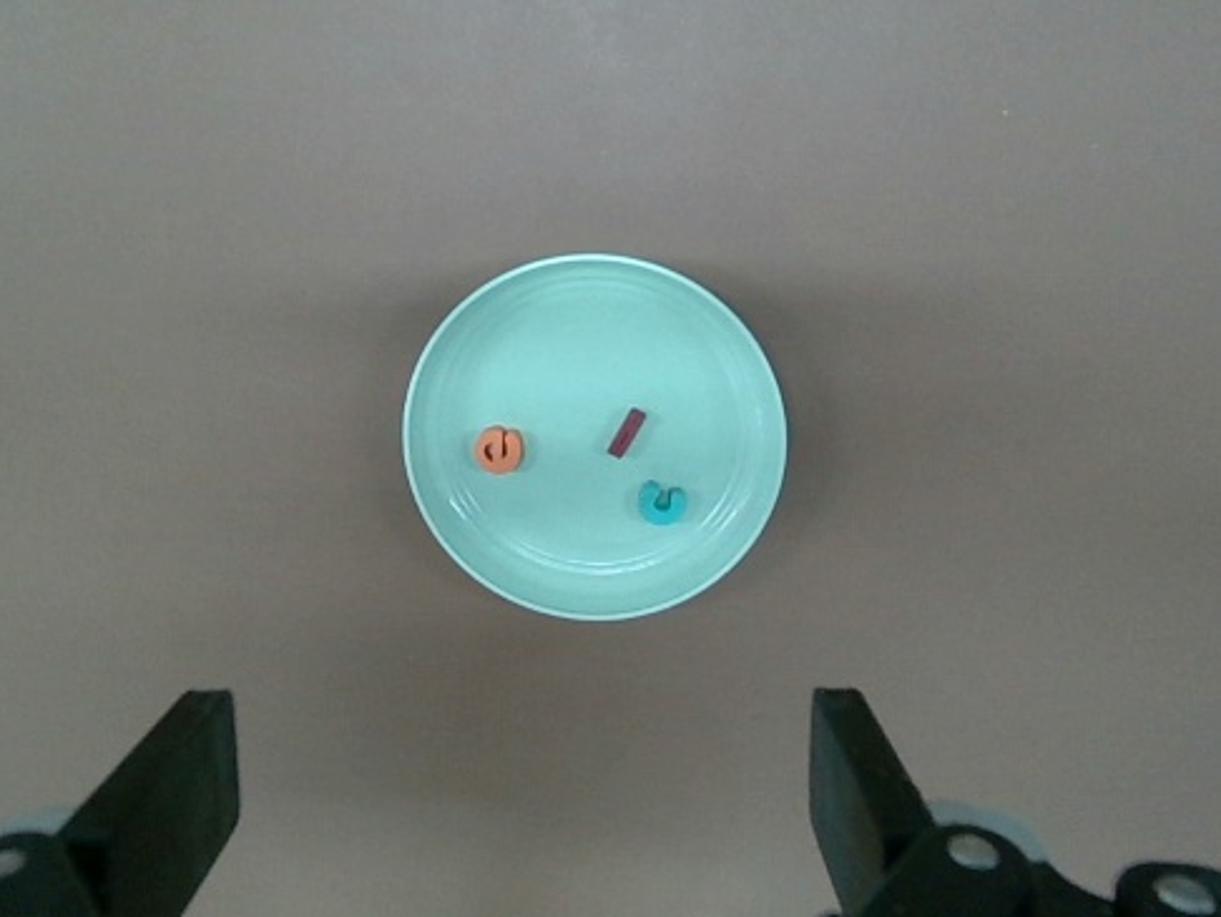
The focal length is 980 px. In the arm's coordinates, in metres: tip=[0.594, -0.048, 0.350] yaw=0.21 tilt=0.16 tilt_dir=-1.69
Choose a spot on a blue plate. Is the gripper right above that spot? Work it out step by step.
Blue plate: pixel (571, 342)
Where the gripper would land: (603, 300)
Offset right in the picture ~ -0.017 m
Offset up in the picture ~ -0.023 m
Picture right, in the arm's axes = (cos(yaw), sin(yaw)) = (cos(0.21), sin(0.21)) = (0.978, 0.208)
Picture up, in the arm's axes = (-sin(yaw), cos(yaw)) = (-0.208, 0.978)
Move = offset right * picture right + offset up * picture up = -0.017 * (0.978, 0.208) + (-0.023) * (-0.208, 0.978) = (-0.012, -0.026) m
Goal = tip + move = (0.594, -0.048) + (-0.012, -0.026) = (0.582, -0.074) m
Distance to move = sqrt((-0.012)**2 + (-0.026)**2) = 0.029 m
Lined up (within 0.02 m)? 0.029 >= 0.02, so no
